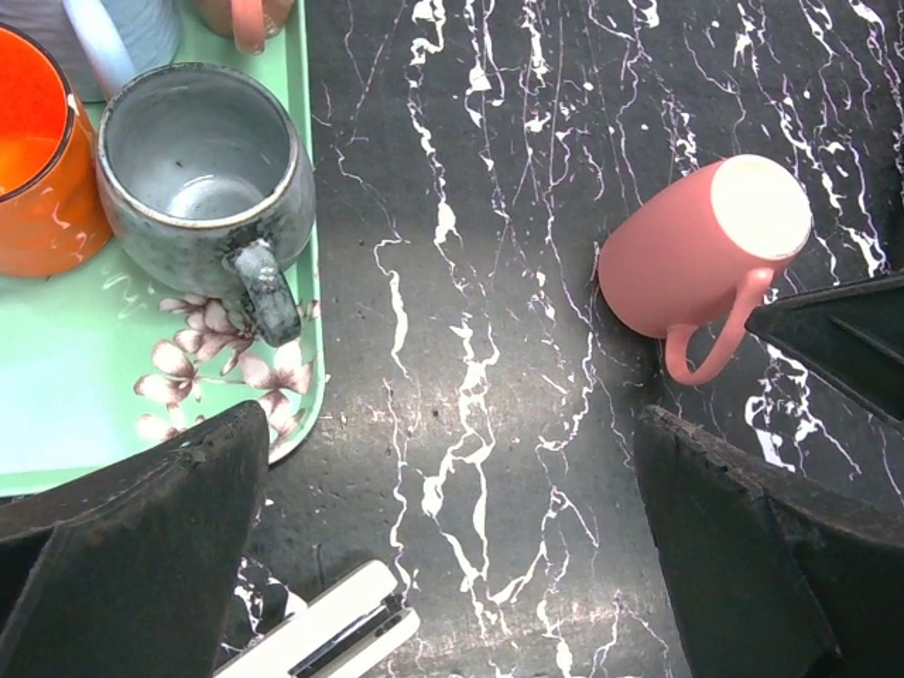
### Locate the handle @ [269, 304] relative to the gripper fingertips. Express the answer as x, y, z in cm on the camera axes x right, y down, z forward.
(-7.8, -3.5, 10.8)

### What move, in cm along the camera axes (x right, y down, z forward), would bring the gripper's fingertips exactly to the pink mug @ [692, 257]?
(12.2, -6.2, 16.2)

